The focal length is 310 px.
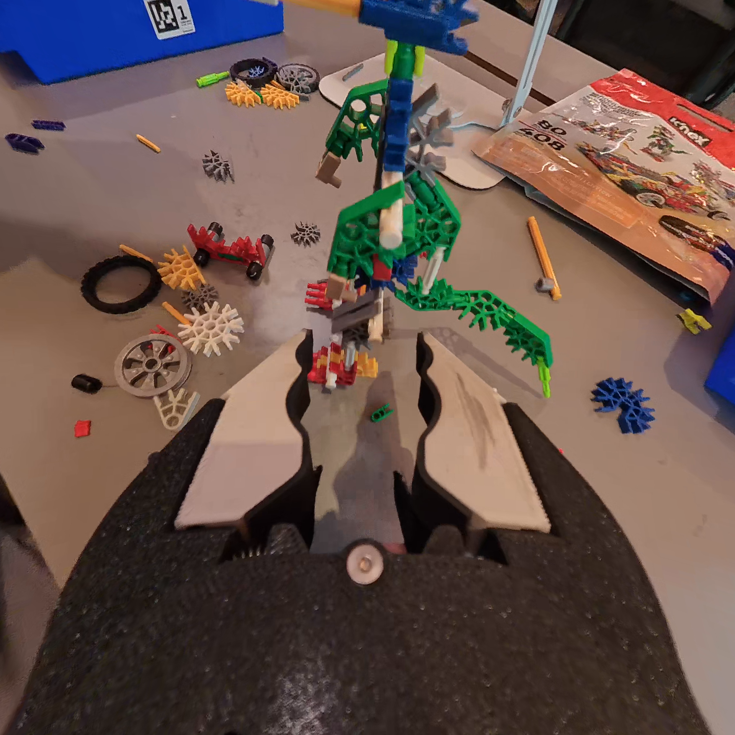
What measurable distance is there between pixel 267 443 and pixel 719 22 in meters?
1.488

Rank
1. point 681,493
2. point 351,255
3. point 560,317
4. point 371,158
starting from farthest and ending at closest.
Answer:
point 371,158 → point 560,317 → point 681,493 → point 351,255

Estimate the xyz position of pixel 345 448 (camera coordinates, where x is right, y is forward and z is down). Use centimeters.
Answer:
(-1.3, 17.8, 4.7)

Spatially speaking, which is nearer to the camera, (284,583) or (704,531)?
(284,583)

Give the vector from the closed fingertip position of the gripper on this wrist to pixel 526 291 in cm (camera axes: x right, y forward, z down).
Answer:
(12.5, 8.9, -4.5)

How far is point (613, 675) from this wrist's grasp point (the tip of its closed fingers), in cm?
12.9

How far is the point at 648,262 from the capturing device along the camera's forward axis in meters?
0.250

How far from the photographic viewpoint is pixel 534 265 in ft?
0.836

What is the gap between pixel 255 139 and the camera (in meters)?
0.286

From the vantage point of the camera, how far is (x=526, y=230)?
27.2cm

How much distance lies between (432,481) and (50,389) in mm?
221

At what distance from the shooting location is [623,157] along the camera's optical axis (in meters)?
0.324

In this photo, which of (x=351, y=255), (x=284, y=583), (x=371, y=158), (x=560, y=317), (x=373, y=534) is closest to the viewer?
(x=284, y=583)

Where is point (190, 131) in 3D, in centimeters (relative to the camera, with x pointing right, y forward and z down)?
(-16.1, 28.1, -21.5)

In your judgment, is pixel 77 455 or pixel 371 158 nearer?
pixel 77 455

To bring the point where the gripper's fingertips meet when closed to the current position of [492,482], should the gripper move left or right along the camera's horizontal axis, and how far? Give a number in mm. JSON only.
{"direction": "right", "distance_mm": 28}

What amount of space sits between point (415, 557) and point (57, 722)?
5.0 cm

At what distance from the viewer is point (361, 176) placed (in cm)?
28.0

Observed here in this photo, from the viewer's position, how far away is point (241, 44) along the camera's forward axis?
0.356m

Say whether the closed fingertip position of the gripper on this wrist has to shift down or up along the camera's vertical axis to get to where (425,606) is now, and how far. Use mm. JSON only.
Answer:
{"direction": "down", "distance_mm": 51}

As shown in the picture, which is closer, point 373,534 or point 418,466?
point 418,466

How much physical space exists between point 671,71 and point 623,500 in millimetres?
1392

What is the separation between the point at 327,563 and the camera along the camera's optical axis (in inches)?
2.03

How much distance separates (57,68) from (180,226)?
0.223 meters

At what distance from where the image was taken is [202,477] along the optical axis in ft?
0.229

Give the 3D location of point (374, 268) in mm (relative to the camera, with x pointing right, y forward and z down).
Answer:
(2, 109, -35)

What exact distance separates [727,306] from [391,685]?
0.378 meters
